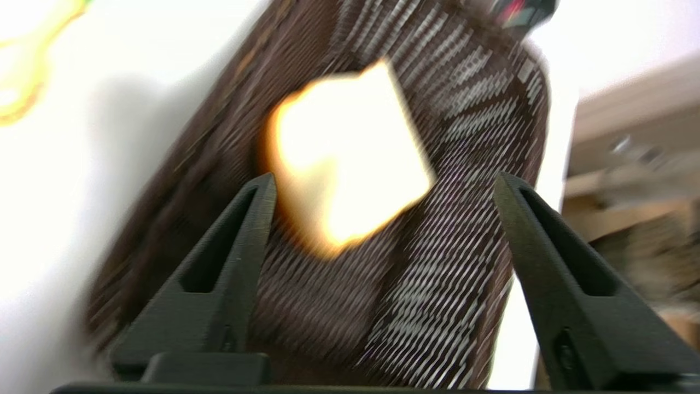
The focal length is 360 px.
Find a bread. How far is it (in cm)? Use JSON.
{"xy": [344, 159], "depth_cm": 24.1}
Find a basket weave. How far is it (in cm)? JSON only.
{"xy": [448, 262], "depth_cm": 26.4}
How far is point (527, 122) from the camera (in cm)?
28.1
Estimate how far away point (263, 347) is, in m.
0.247
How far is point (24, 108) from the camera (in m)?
0.219
